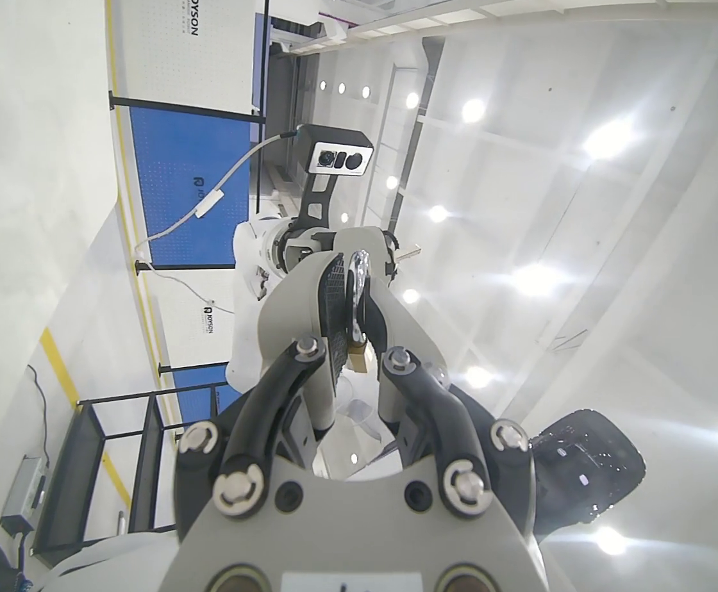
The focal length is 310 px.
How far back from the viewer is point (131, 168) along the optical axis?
2537mm

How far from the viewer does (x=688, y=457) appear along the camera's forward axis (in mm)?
2609

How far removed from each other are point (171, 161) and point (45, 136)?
9.318ft

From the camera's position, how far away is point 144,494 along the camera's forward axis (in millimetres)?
1497

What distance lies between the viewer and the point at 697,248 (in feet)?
7.896

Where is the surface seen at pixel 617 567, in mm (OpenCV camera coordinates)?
(2877, 3046, 3120)

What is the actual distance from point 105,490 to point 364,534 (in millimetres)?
3018

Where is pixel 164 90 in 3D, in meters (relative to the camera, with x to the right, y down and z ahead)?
(-1.535, -1.612, 2.265)

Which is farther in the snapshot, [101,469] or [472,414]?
[101,469]

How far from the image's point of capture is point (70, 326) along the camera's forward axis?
1710 millimetres

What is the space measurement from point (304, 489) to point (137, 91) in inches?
126.25

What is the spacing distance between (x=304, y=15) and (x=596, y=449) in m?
6.368

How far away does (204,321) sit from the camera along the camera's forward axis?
3658 mm

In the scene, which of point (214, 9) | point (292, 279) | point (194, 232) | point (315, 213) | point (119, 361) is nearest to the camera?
point (292, 279)

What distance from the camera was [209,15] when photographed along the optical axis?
2.053m

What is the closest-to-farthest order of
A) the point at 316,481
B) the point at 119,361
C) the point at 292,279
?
the point at 316,481
the point at 292,279
the point at 119,361

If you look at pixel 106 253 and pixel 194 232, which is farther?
pixel 194 232

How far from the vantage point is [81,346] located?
1.845 metres

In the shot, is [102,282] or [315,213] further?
[102,282]

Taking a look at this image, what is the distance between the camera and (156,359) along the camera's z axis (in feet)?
11.660

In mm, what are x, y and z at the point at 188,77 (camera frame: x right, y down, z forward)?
(-1336, -1705, 2255)

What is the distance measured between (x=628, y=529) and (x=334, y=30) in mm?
8316

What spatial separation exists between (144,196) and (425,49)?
14.398 feet
